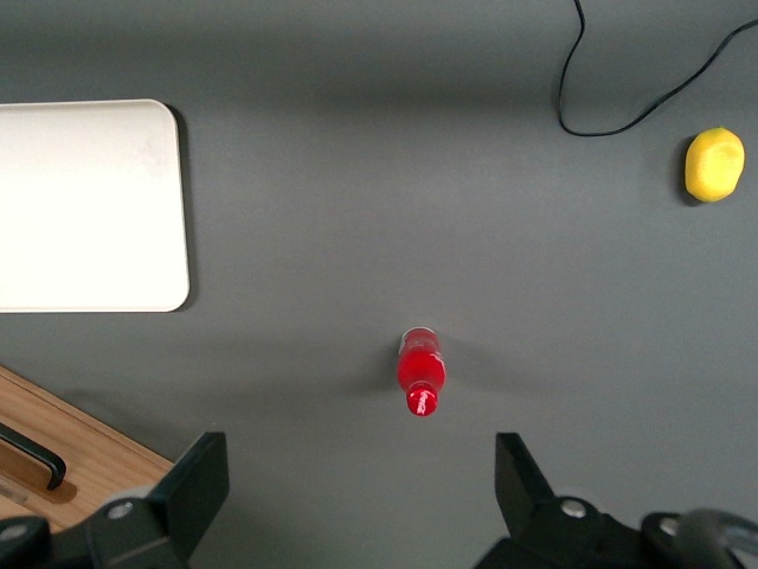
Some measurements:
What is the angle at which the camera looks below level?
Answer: 81 degrees
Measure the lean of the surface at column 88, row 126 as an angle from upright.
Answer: 90 degrees
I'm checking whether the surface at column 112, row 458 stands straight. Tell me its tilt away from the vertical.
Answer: 0 degrees
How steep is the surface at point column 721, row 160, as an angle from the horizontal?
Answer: 2 degrees
